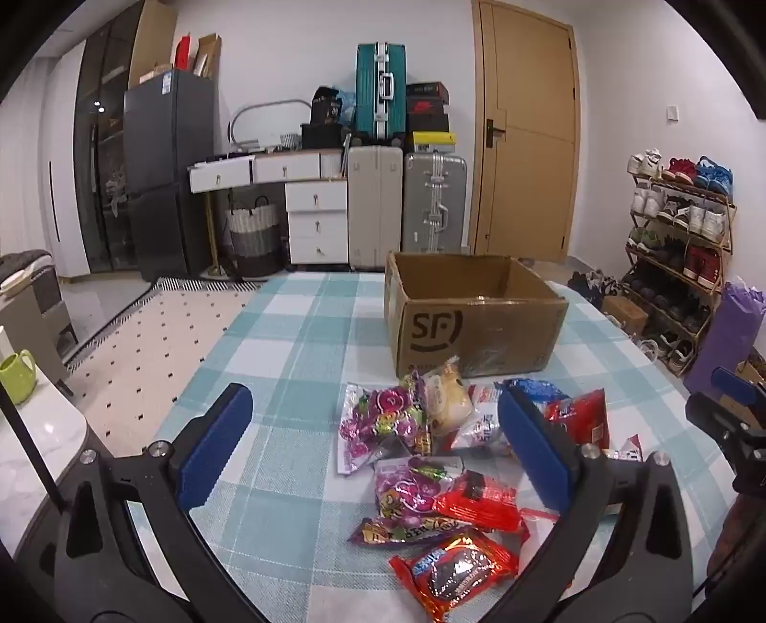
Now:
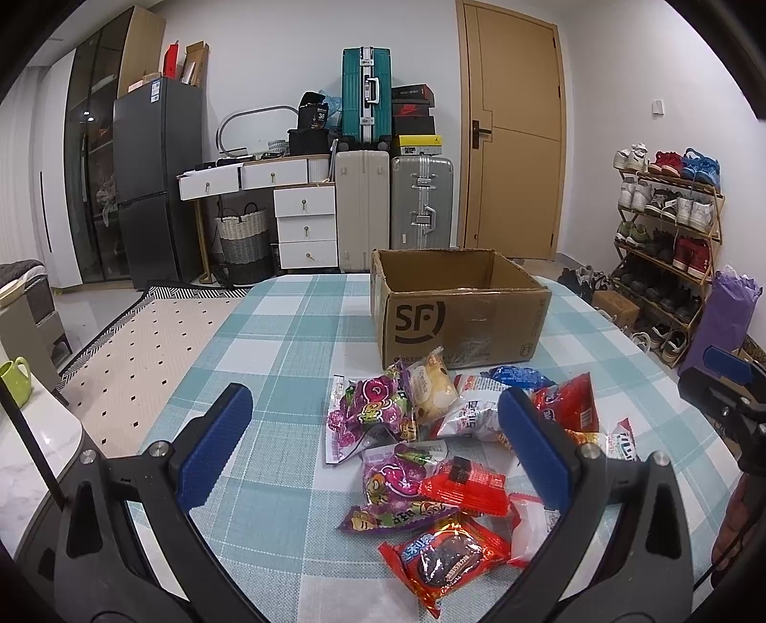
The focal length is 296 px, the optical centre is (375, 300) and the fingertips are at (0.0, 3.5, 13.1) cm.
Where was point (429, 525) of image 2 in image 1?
[441, 541]
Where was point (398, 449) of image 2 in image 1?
[412, 463]
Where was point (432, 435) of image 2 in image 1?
[446, 448]
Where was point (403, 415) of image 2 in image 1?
[418, 427]
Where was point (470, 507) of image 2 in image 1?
[482, 523]
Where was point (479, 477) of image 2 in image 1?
[493, 494]
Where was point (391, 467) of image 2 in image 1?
[406, 483]
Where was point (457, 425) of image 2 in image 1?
[471, 438]
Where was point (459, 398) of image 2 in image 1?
[474, 411]
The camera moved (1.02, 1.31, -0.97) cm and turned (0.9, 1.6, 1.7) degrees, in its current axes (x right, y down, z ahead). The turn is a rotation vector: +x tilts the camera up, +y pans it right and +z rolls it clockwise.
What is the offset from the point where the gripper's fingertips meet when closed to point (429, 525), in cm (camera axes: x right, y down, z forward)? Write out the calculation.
Match in image 1: (441, 541)
Lens distortion: too large to triangulate
Estimated depth ≈ 17.7 cm
Right of the camera ≈ 4.2 cm
Down from the camera ≈ 17.5 cm
Offset = (right, down, depth) - fingertips = (4.2, 17.5, 17.7) - (0.0, 3.5, 13.1) = (4.2, 14.0, 4.6) cm
Between the fingers? no
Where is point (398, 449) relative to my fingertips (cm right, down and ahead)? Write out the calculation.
Match in image 1: (412, 463)
Lens distortion: too large to triangulate
Estimated depth ≈ 23.6 cm
Right of the camera ≈ 2.0 cm
Down from the camera ≈ 13.1 cm
Offset = (right, down, depth) - fingertips = (2.0, 13.1, 23.6) - (0.0, 3.5, 13.1) = (2.0, 9.6, 10.5) cm
Between the fingers? no
